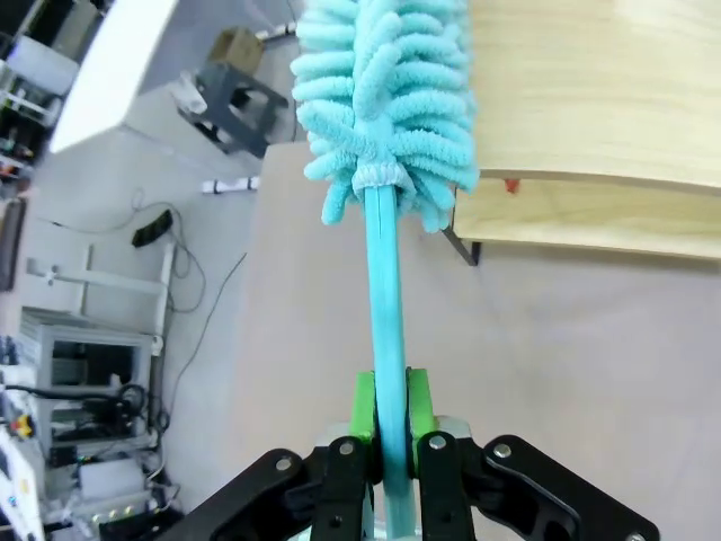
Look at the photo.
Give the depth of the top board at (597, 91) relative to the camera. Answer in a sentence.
The estimated depth of the top board at (597, 91) from the camera is 20.0 centimetres.
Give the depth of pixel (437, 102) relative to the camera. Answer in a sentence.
The estimated depth of pixel (437, 102) from the camera is 11.3 centimetres.
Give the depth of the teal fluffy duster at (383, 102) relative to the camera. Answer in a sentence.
The estimated depth of the teal fluffy duster at (383, 102) from the camera is 11.3 centimetres.
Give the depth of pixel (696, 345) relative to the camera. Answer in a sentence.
The estimated depth of pixel (696, 345) from the camera is 41.3 centimetres.
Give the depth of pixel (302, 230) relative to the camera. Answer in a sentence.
The estimated depth of pixel (302, 230) from the camera is 67.0 centimetres.
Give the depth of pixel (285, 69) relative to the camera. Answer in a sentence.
The estimated depth of pixel (285, 69) from the camera is 195.5 centimetres.
